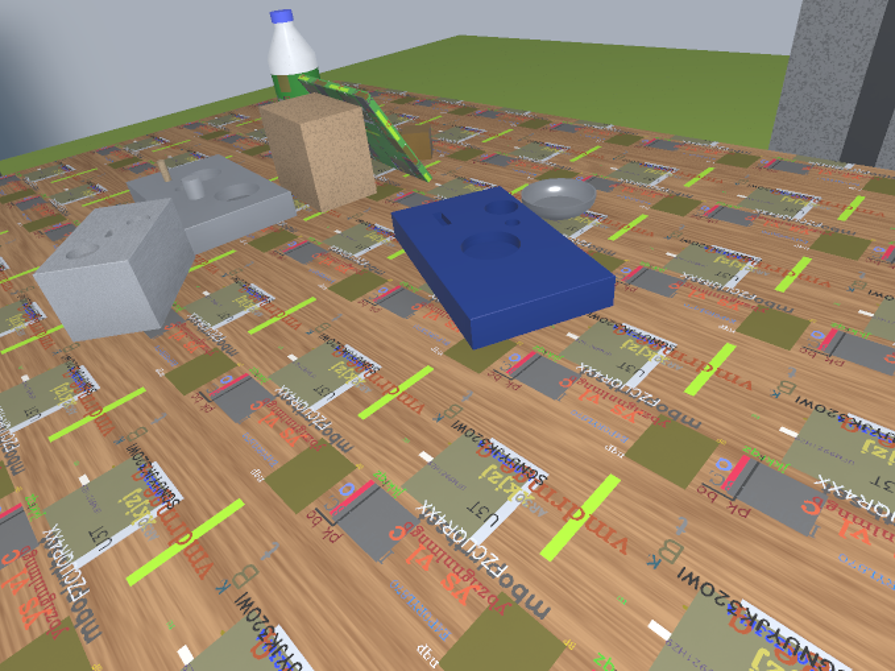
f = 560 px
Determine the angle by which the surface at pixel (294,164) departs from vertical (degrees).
0°
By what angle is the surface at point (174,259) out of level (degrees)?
90°
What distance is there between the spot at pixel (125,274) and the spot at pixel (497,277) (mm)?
303 mm
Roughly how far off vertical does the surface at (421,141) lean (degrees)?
0°
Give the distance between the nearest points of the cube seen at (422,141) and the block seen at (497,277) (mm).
201 mm
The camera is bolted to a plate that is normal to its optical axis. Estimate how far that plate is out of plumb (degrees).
37°
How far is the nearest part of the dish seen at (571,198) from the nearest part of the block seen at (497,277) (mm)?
14 mm
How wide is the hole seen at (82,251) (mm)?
26 mm
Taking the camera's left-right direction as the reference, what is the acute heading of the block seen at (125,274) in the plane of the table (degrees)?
82°
